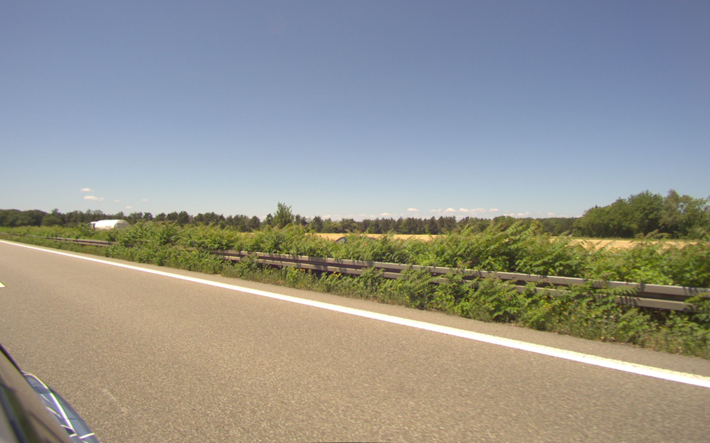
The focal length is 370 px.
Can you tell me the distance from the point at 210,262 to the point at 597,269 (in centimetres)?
1003

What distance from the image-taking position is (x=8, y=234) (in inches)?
1792

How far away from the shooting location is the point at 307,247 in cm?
912

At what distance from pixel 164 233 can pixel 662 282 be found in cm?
1517

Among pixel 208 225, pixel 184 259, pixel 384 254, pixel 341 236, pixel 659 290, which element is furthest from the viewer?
pixel 208 225

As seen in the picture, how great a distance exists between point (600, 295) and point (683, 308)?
2.80ft

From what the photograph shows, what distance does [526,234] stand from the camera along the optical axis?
20.5 feet

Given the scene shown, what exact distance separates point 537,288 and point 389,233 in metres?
3.28

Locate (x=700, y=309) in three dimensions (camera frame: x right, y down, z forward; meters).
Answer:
(4.27, 1.06, 4.48)

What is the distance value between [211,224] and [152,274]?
11.8 feet

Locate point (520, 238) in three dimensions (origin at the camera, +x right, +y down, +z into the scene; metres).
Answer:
(2.93, 0.30, 6.32)

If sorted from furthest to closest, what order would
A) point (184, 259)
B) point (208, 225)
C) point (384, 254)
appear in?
point (208, 225)
point (184, 259)
point (384, 254)

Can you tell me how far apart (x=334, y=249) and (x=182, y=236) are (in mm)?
8797

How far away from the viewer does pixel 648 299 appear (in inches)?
188

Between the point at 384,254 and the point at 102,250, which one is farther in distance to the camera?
the point at 102,250

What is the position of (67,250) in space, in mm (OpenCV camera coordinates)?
(-17716, 1868, 23213)

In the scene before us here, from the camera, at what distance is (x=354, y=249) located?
8629 millimetres

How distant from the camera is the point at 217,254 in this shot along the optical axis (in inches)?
473

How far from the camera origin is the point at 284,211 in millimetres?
46829

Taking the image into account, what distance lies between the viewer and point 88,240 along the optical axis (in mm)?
23393

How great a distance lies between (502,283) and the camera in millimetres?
5791

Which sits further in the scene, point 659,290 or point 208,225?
point 208,225
